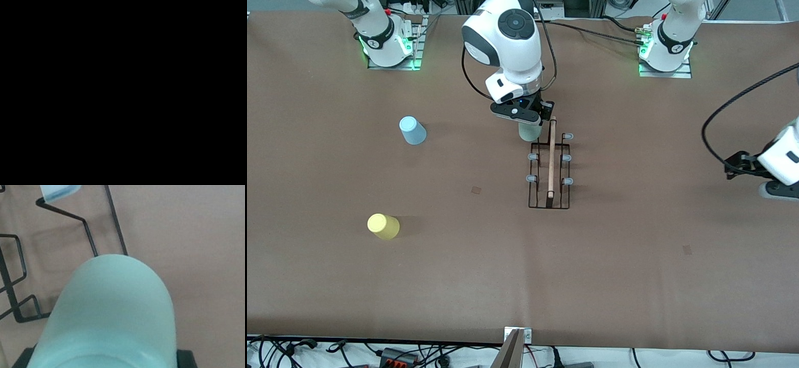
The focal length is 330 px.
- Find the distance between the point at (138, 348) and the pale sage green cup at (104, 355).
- 0.01 m
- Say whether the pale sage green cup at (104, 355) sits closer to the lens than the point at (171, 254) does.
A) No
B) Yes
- B)
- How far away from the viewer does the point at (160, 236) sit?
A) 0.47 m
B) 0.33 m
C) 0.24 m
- B)
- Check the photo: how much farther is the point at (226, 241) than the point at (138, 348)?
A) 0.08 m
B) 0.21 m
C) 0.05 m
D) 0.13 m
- B)
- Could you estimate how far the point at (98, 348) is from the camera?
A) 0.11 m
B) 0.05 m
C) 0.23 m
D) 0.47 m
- A)
